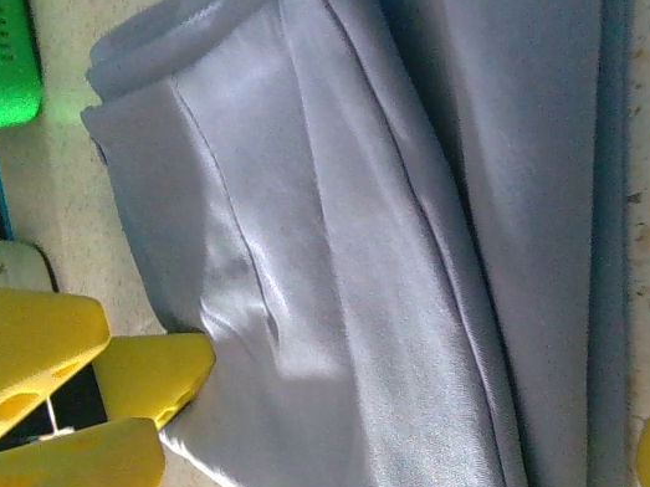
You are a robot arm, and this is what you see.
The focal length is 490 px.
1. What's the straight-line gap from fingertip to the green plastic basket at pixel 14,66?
38.2 cm
